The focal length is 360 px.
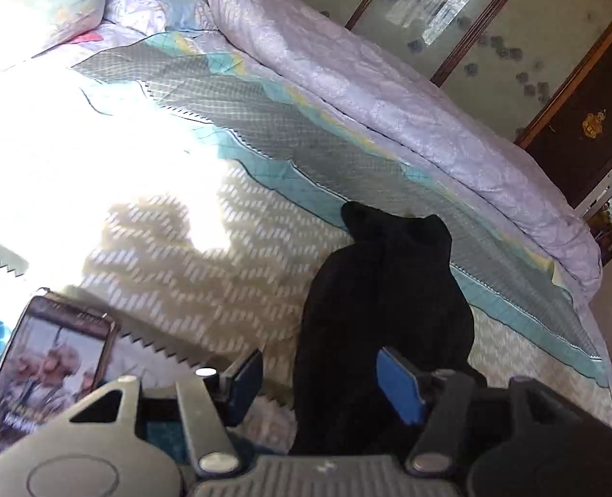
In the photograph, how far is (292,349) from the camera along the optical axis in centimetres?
31.2

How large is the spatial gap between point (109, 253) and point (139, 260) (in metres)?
0.029

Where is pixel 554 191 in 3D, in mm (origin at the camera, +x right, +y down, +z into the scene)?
(1046, -259, 1244)

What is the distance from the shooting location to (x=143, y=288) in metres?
0.278

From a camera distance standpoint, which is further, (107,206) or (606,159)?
(606,159)

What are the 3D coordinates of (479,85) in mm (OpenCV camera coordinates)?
(1050, -1032, 1874)

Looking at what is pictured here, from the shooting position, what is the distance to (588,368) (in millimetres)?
623

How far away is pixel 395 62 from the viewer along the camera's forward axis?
128.2 centimetres

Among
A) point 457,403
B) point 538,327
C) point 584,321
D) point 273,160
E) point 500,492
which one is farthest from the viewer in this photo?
point 584,321

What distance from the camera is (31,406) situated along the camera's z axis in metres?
0.161

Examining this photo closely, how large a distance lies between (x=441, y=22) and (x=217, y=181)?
2.027 m

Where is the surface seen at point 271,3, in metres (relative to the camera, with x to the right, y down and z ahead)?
(-0.124, -0.808, 0.977)

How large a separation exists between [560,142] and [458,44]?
43.07 inches

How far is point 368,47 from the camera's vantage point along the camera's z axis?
1206 mm

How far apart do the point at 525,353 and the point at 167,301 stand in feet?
1.862

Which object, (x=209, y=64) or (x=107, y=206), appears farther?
(x=209, y=64)

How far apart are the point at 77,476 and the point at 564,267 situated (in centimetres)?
137.1

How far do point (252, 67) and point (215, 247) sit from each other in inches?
22.71

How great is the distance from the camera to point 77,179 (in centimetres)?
31.6

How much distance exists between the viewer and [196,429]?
0.070 m

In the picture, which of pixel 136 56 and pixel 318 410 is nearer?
pixel 318 410

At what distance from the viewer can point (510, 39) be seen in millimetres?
1640

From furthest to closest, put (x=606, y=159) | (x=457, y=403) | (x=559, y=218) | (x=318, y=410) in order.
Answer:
1. (x=606, y=159)
2. (x=559, y=218)
3. (x=318, y=410)
4. (x=457, y=403)
